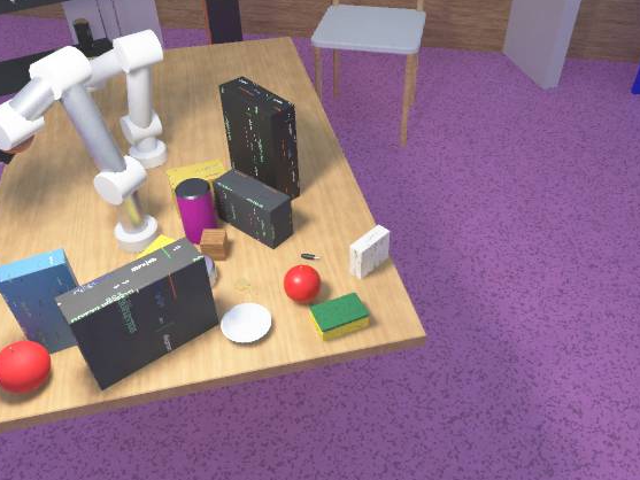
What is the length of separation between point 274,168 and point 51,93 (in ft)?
1.380

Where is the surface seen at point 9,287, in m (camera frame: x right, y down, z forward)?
(-0.452, 0.069, 0.838)

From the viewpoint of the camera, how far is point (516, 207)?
2184mm

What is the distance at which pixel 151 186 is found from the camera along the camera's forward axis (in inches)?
50.67

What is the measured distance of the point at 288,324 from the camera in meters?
0.983

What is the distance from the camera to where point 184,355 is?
941 mm

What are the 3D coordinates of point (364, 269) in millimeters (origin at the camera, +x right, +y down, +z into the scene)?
(83, 54, 1049)

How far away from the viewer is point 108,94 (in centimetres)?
161.4

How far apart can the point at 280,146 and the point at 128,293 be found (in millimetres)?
448

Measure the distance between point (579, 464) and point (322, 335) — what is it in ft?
2.984

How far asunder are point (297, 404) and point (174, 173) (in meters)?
0.751

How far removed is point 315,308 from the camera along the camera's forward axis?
38.07 inches

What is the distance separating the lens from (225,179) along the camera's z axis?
44.68 inches

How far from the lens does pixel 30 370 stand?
2.822ft

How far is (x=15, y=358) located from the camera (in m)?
0.857

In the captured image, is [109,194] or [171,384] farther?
[109,194]

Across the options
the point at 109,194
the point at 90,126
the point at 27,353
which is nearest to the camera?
the point at 27,353

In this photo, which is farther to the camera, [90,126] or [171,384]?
[90,126]

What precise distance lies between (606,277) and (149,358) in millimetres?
1580

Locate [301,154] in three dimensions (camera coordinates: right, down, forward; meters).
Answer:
(-0.044, -0.207, 1.369)

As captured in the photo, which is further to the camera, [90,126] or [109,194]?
[109,194]

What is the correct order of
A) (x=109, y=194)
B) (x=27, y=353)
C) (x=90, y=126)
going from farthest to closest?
(x=109, y=194), (x=90, y=126), (x=27, y=353)

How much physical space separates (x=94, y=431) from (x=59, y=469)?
0.118m
